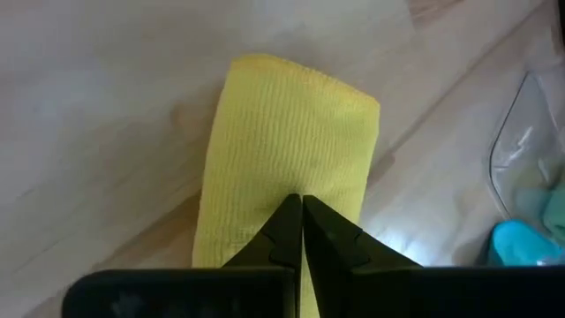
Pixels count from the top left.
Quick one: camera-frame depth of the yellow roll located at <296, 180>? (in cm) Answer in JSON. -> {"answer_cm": 10.4}
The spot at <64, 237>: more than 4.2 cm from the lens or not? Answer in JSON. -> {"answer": true}
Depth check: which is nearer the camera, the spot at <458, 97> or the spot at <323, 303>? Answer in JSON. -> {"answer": "spot at <323, 303>"}
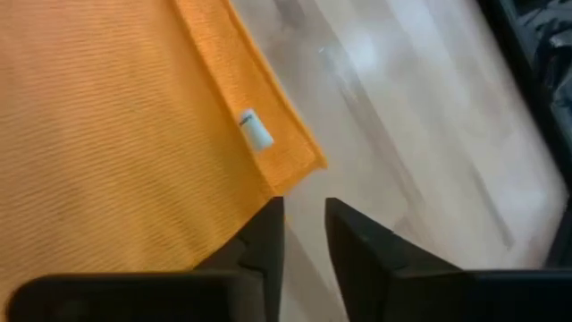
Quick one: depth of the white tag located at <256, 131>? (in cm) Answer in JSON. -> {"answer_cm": 13.5}
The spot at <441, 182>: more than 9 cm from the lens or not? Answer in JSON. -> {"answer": true}
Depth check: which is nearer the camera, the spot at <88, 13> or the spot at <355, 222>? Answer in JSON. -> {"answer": "spot at <355, 222>"}
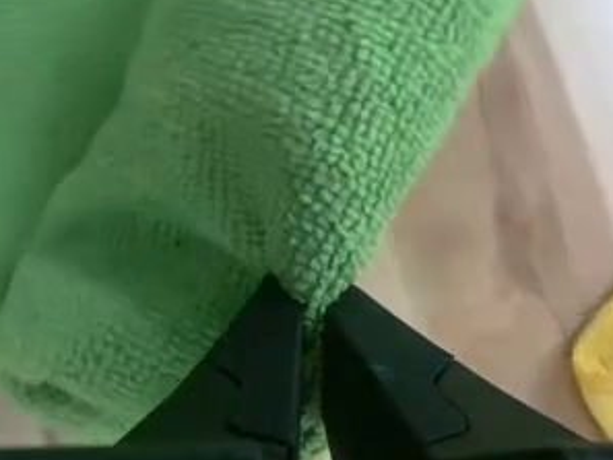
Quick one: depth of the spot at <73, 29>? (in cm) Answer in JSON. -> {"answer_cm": 13.0}
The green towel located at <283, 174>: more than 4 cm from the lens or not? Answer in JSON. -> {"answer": true}
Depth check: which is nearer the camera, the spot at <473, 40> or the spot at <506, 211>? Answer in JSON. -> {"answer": "spot at <473, 40>"}
